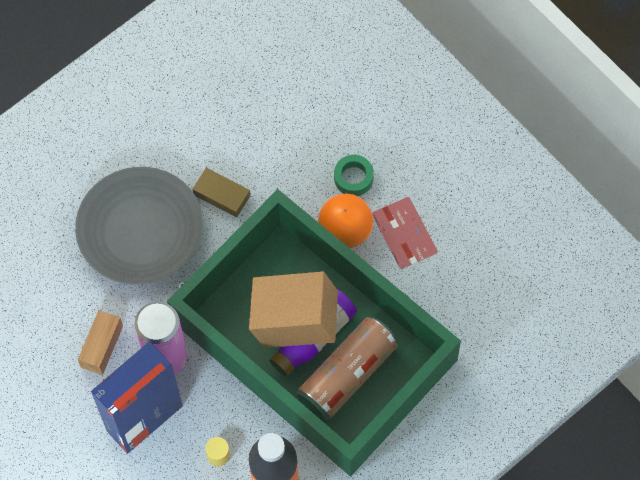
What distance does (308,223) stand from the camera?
2.442 meters

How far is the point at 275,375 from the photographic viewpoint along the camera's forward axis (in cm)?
244.5

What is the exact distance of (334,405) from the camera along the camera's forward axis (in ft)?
7.830

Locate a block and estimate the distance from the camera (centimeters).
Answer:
(100, 342), 243.2 centimeters

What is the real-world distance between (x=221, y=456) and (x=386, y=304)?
0.278 meters

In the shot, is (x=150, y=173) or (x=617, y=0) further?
(x=617, y=0)

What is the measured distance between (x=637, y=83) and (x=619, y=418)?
1.979 feet

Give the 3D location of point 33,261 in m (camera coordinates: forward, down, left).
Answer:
(2.509, 0.027, 0.364)

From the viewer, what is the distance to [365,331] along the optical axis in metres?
2.410

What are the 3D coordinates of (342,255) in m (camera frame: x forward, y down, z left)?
(2.426, 0.019, -0.028)

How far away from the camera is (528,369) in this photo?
8.025 ft

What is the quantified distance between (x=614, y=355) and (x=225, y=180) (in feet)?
1.768

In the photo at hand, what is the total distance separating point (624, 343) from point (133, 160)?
0.670m

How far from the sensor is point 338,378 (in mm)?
2387

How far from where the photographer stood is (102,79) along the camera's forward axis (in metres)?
2.605

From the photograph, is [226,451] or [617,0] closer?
[226,451]

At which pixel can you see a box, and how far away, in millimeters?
[293, 309], 2364 millimeters

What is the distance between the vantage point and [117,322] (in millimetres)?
2442

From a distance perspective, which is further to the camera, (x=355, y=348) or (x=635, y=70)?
(x=635, y=70)
